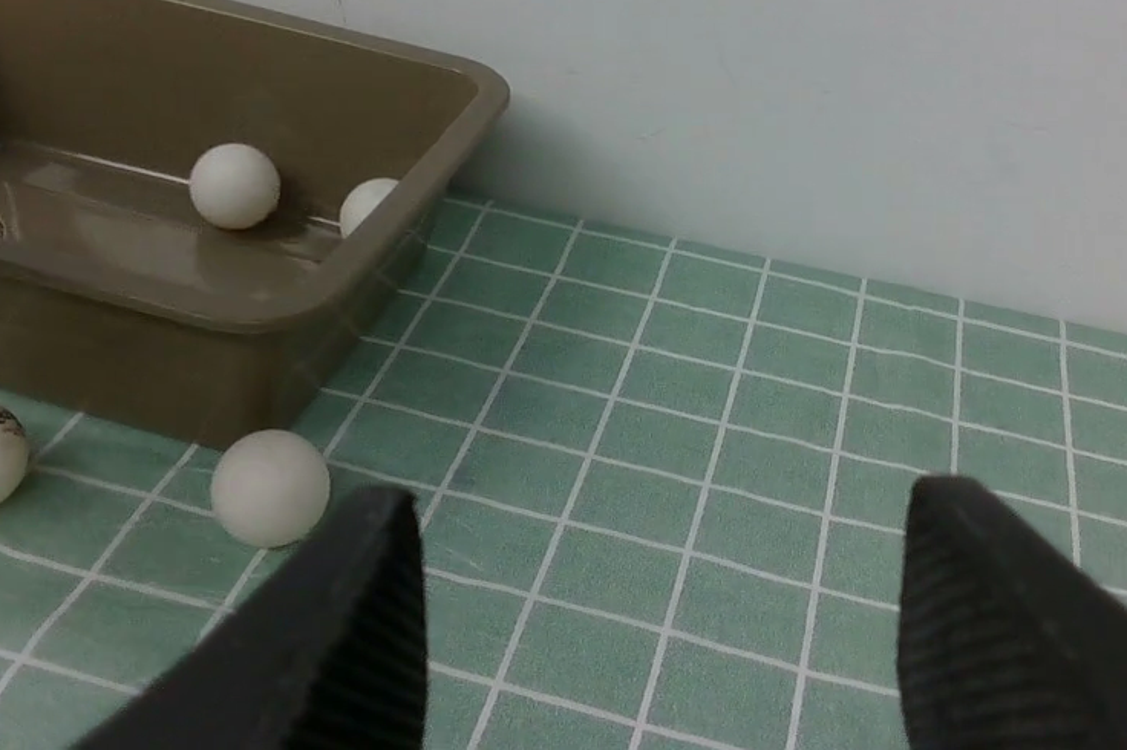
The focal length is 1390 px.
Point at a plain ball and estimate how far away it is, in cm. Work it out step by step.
Position in the image: (268, 479)
Edges: (228, 531), (311, 447)
Size in the image = sqrt((311 - 228)^2 + (531 - 447)^2) = 118 px
True size: about 3.9 cm
Depth = focal length * true size / size in the image = 1390 * 3.9 / 118 = 45.9 cm
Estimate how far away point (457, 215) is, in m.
0.70
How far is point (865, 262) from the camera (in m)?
0.69
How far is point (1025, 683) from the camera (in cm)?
8.9
